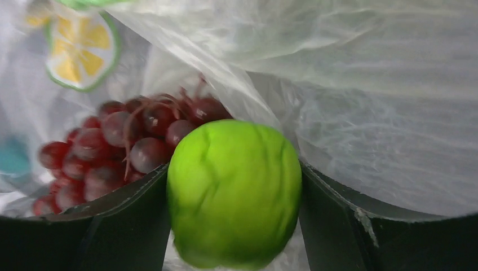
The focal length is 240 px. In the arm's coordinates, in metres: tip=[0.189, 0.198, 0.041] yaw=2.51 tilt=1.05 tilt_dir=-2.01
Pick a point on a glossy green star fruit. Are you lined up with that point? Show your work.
Glossy green star fruit: at (234, 175)
Where the gripper would land, going straight down: (235, 164)
Gap right in the image ≈ 0.014 m
Gap up in the image ≈ -0.005 m
Image right, in the arm's axes = (cos(yaw), sin(yaw)) = (cos(2.51), sin(2.51)) = (-0.807, 0.590)
Image up, in the arm's axes = (-sin(yaw), cos(yaw)) = (-0.590, -0.807)
Move = gap right * image right + gap up * image up = 0.014 * (-0.807, 0.590) + (-0.005) * (-0.590, -0.807) = (-0.008, 0.012) m
Goal = tip + move = (0.189, 0.198) + (-0.008, 0.012) = (0.181, 0.210) m
Length of the move = sqrt((-0.008)^2 + 0.012^2) = 0.014 m
Lined up (within 0.02 m)? 0.014 < 0.02, so yes
